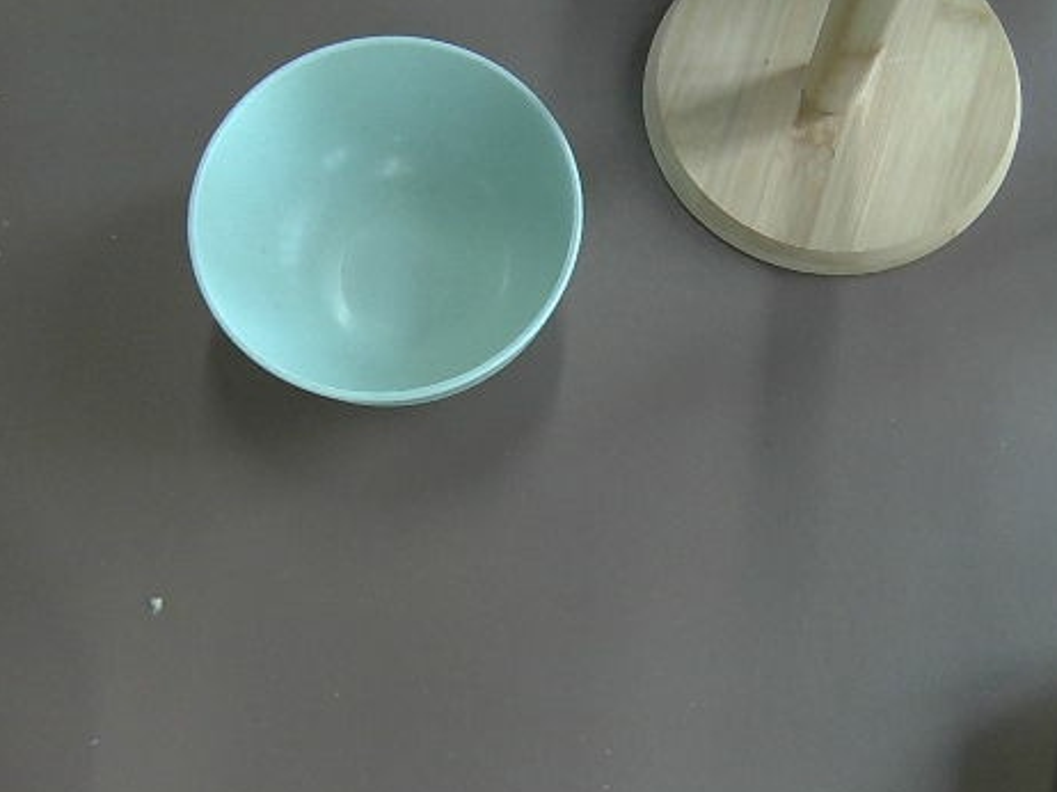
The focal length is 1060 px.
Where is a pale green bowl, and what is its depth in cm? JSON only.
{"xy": [385, 198], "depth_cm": 40.9}
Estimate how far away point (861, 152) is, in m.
0.413
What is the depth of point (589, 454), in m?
0.401
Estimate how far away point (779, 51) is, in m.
0.423
